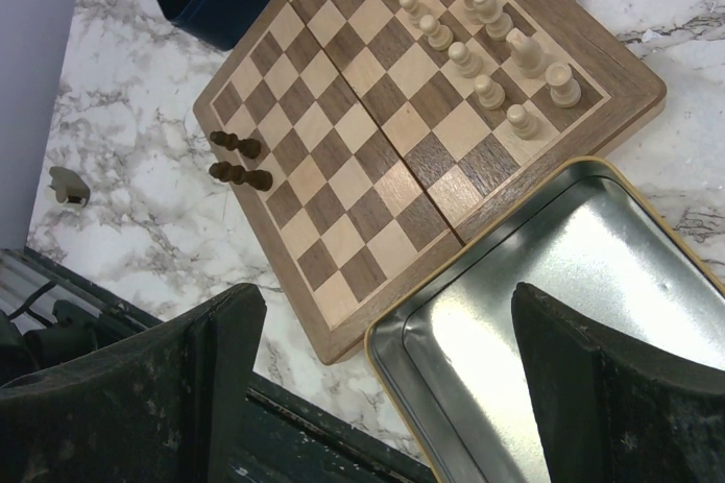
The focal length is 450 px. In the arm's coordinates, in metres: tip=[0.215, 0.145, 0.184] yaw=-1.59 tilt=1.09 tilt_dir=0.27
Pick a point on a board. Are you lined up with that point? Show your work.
Board: pixel (373, 190)
Spot straight below the gripper: (521, 295)
Gap right in the picture ≈ -0.094 m
Gap up in the picture ≈ 0.076 m
Picture right, in the arm's axes = (cos(yaw), sin(yaw)) = (cos(-1.59), sin(-1.59)) = (-0.019, -1.000)
Picture up, in the arm's axes = (-sin(yaw), cos(yaw)) = (1.000, -0.019)
Move = gap right · picture right + gap up · picture up = -0.094 · (-0.019, -1.000) + 0.076 · (1.000, -0.019) = (0.078, 0.093) m
Target = tip + move = (0.215, 0.145) + (0.078, 0.093) = (0.293, 0.238) m
Distance to move = √(0.078² + 0.093²) = 0.121 m
Lined up (within 0.02 m)? 0.121 ≥ 0.02, so no
